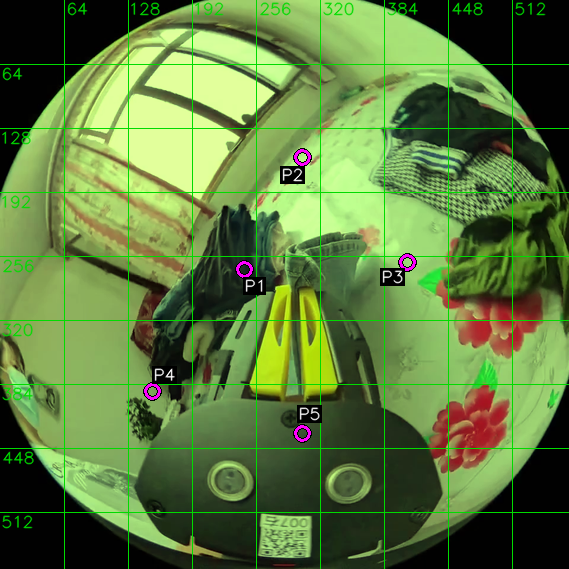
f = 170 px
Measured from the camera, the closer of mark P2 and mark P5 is mark P5.
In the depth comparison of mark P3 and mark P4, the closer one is mark P3.
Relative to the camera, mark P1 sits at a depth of 42.8 centimetres.
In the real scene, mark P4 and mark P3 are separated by 195.9 centimetres, point to point.
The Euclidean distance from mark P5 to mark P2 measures 110.2 centimetres.
